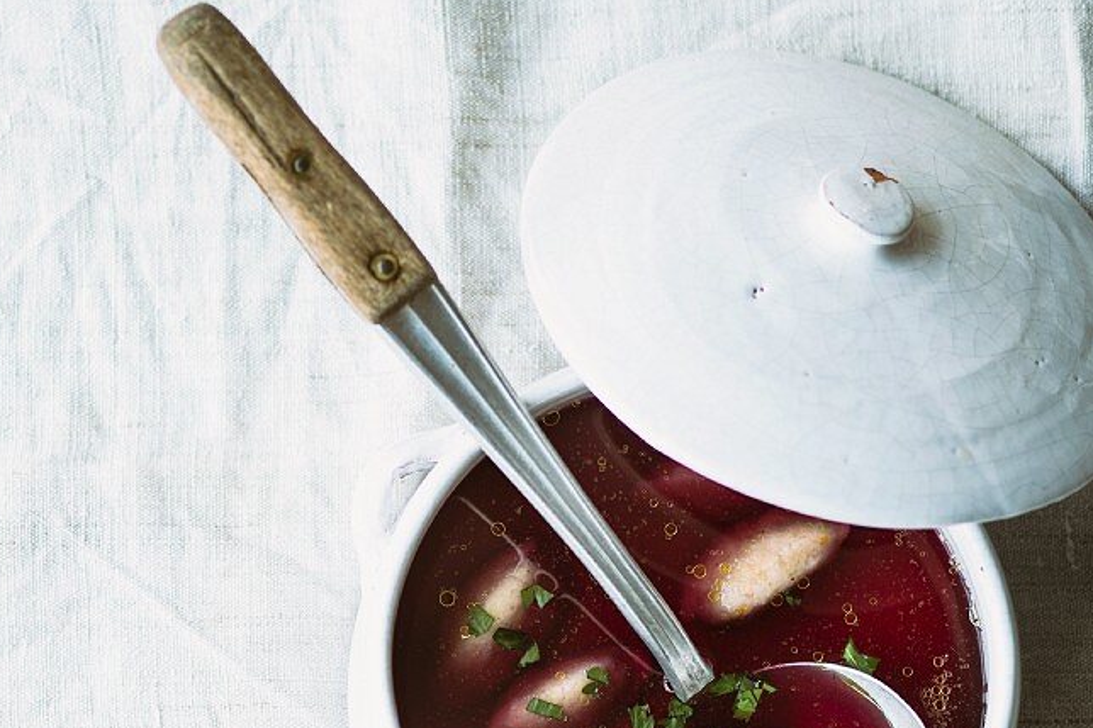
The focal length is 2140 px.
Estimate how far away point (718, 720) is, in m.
0.714
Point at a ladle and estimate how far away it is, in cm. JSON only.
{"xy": [479, 387], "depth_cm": 61.9}
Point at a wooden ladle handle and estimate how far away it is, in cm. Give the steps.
Pixel: (292, 165)
Opposite edges: (177, 16), (404, 299)
Apparent size = sqrt((404 - 177)**2 + (299 - 16)**2) = 363 px
Physical size ~ 9.9 cm
Distance = focal length * physical size / apparent size = 2140 * 9.9 / 363 = 58.4 cm
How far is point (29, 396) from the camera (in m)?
0.802
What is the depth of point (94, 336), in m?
0.805
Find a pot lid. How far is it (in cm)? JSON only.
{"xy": [834, 294], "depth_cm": 62.1}
